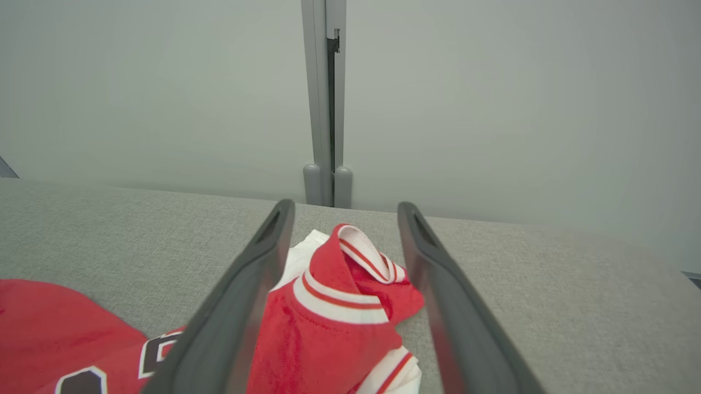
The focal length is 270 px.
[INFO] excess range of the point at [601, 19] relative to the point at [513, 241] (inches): 2.4
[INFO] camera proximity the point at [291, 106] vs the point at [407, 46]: point at [407, 46]
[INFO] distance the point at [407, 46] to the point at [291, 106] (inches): 8.9
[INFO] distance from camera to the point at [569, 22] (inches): 13.9
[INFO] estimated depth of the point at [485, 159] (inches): 20.1
